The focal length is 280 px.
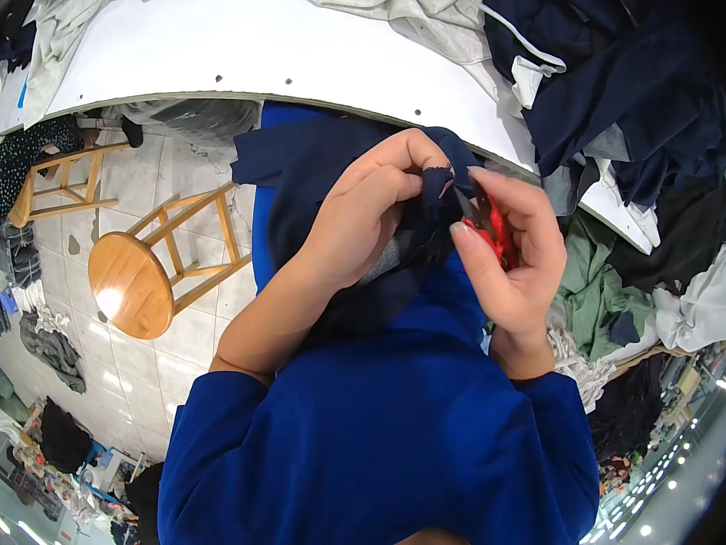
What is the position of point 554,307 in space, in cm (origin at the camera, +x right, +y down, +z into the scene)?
(79.8, 14.0, 95.3)

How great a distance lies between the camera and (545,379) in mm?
277

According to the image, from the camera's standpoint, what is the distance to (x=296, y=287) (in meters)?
0.199

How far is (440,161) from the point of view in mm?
145

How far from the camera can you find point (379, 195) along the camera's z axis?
5.70 inches

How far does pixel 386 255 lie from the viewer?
26.9 cm

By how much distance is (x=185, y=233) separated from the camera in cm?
100.4

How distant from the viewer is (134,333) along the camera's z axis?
0.508 m

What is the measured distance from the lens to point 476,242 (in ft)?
0.507

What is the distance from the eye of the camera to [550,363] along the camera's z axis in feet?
0.908

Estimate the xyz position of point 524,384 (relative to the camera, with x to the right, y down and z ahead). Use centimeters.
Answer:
(19.6, 13.2, 27.6)

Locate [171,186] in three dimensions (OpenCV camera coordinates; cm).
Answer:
(-78.7, -36.4, 92.0)
